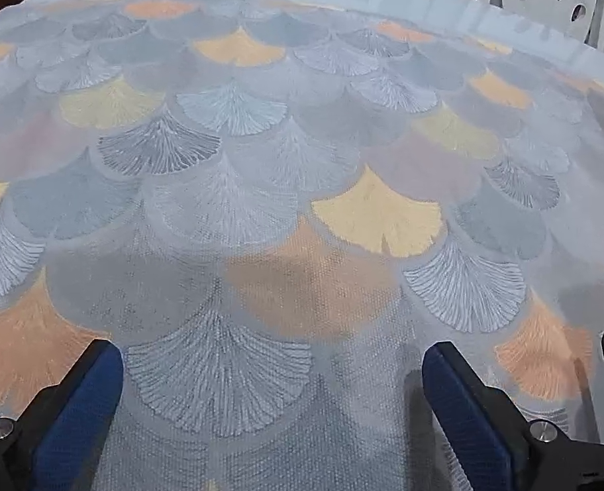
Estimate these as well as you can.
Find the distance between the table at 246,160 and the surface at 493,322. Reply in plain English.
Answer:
The distance of the table at 246,160 from the surface at 493,322 is about 12.3 cm.
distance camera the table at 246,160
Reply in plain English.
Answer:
The picture puts the table at 246,160 at a depth of 17.3 cm.
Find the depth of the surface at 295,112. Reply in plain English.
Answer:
From the lens, the surface at 295,112 is about 20.1 cm away.
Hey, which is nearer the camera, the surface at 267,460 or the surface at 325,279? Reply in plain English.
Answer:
Of the surface at 267,460 and the surface at 325,279, the one in front from the camera's view is the surface at 267,460.
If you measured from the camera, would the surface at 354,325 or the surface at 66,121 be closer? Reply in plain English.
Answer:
Of the surface at 354,325 and the surface at 66,121, the one in front from the camera's view is the surface at 354,325.
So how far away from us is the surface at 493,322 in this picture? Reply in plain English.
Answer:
The picture puts the surface at 493,322 at a depth of 14.4 cm.
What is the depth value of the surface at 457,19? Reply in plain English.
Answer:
The distance from the camera to the surface at 457,19 is 38.6 cm.
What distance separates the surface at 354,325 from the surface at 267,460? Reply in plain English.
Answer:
The surface at 354,325 and the surface at 267,460 are 5.3 cm apart.
